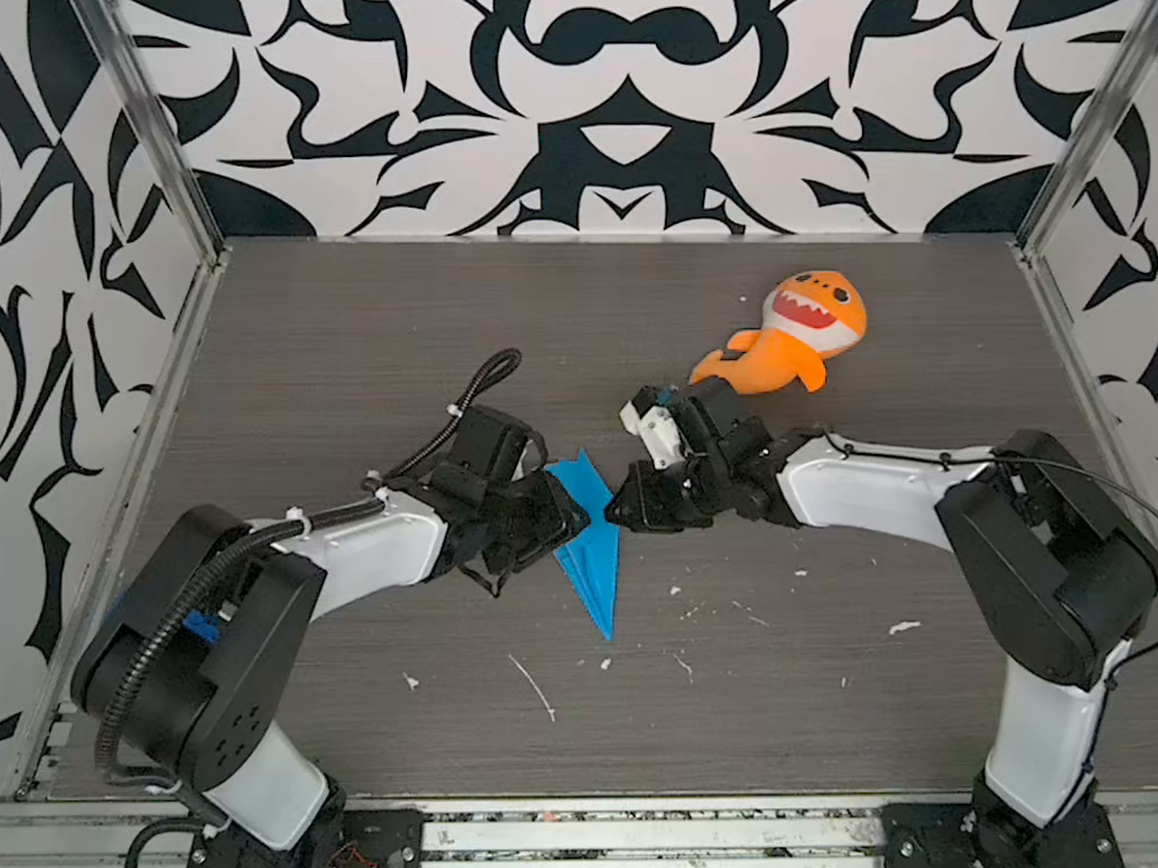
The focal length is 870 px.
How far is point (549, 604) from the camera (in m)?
0.907
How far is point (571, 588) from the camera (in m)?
0.910
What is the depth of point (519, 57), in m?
1.071
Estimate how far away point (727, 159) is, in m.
1.193
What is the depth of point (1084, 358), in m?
1.177
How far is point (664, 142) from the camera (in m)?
1.166
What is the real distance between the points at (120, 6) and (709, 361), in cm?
81.2
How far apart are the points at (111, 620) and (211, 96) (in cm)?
80.3
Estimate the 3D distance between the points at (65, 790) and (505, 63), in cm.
88.4
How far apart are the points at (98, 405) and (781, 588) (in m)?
0.807
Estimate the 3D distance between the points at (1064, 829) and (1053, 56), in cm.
85.0
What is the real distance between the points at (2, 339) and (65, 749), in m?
0.398
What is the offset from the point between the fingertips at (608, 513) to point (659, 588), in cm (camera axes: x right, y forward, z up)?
5.4, -2.2, -7.5
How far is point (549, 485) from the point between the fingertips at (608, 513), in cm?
12.2
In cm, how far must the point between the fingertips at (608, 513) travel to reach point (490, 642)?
17.9
